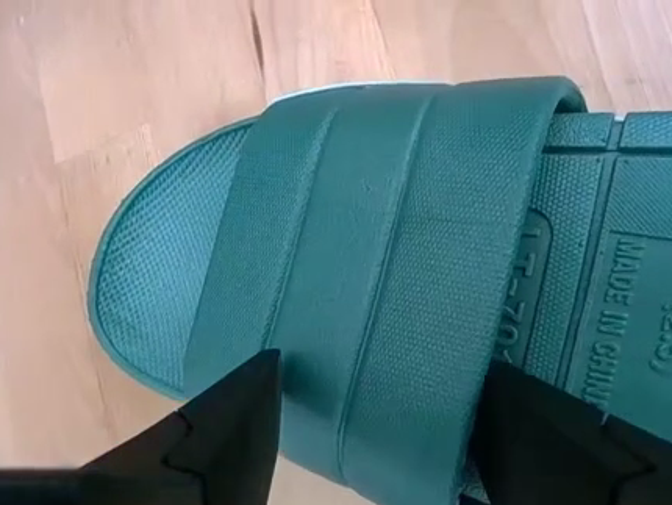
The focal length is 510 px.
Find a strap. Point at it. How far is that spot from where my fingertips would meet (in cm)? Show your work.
Where the fingertips would meet: pixel (360, 375), depth ≈ 11.0 cm
Strap: pixel (377, 202), depth ≈ 10.8 cm
Ahead = object depth - fingertip depth = 10.8 - 11.0 = -0.2 cm
Right of the fingertips ≈ 0.3 cm
Down from the fingertips ≈ -3.7 cm
Straight-line distance = √(ahead² + right² + down²) = √((-0.2)² + 0.3² + (-3.7)²) = 3.7 cm
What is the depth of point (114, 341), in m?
0.16
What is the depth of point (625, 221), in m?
0.09
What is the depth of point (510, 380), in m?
0.09
